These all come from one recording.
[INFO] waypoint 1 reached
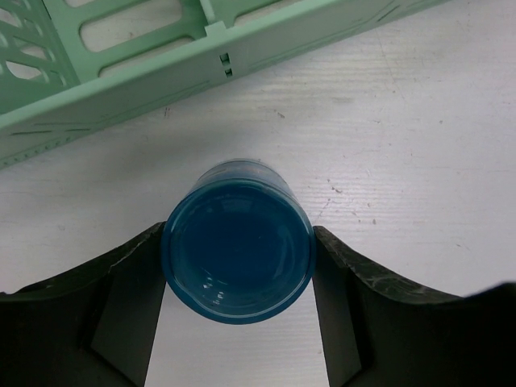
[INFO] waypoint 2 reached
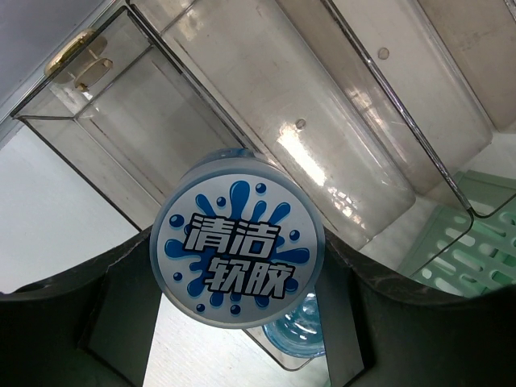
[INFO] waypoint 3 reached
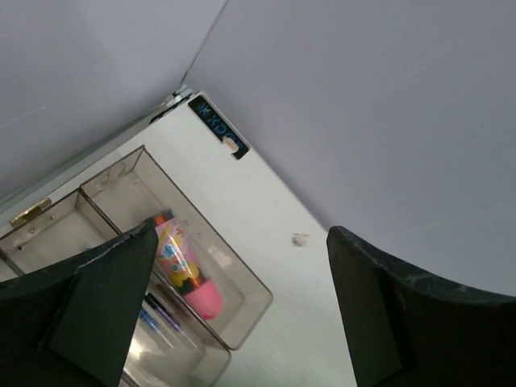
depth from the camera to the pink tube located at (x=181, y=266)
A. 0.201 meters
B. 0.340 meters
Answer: B. 0.340 meters
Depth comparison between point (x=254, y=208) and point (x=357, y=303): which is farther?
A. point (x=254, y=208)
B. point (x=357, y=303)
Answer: A. point (x=254, y=208)
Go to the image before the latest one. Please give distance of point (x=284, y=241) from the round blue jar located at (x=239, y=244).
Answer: 0.016 meters
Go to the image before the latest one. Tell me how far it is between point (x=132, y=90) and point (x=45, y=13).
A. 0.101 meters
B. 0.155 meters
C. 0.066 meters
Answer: C. 0.066 meters
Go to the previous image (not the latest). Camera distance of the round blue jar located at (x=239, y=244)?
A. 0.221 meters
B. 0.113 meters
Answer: B. 0.113 meters
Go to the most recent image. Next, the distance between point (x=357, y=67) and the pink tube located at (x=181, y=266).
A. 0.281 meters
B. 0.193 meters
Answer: A. 0.281 meters
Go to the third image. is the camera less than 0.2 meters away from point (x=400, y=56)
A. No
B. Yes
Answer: A. No
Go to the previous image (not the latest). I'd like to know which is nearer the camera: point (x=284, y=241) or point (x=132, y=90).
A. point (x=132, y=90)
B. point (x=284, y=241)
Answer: B. point (x=284, y=241)
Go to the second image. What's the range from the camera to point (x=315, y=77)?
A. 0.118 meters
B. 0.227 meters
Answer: B. 0.227 meters
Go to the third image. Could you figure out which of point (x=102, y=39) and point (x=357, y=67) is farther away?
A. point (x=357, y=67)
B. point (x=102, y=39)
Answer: A. point (x=357, y=67)
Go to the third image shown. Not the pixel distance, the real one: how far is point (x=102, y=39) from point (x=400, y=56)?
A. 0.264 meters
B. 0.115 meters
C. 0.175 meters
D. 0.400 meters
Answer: A. 0.264 meters
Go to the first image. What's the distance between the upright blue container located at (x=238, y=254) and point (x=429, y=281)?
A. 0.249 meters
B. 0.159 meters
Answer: B. 0.159 meters
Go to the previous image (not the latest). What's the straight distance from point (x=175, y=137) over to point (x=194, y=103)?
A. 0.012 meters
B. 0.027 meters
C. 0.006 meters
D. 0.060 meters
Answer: B. 0.027 meters
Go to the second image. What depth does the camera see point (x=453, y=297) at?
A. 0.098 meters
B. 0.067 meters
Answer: B. 0.067 meters
